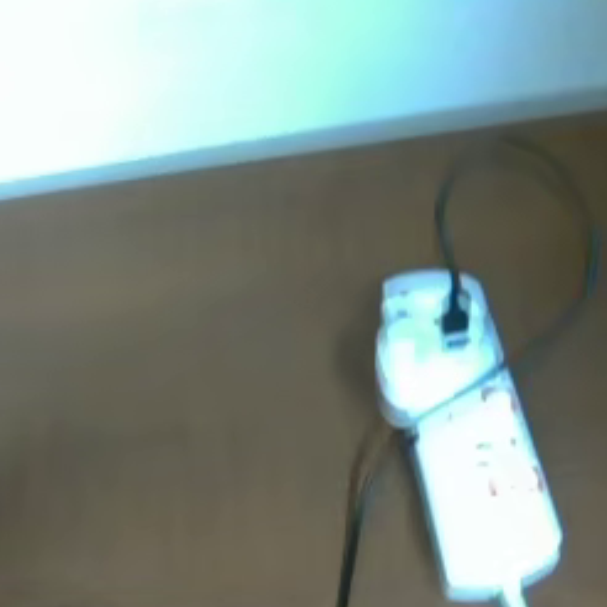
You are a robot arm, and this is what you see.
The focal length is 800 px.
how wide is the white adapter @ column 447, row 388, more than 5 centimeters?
yep

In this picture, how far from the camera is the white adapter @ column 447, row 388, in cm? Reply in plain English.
It's about 46.7 centimeters away.

